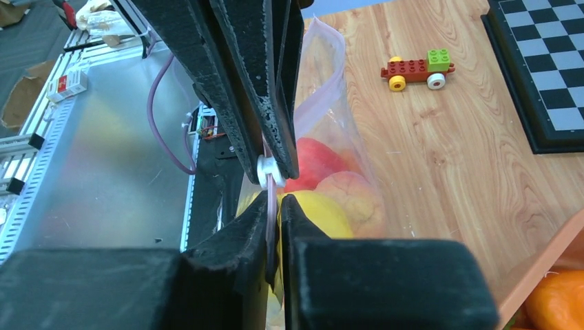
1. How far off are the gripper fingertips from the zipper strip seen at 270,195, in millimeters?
29
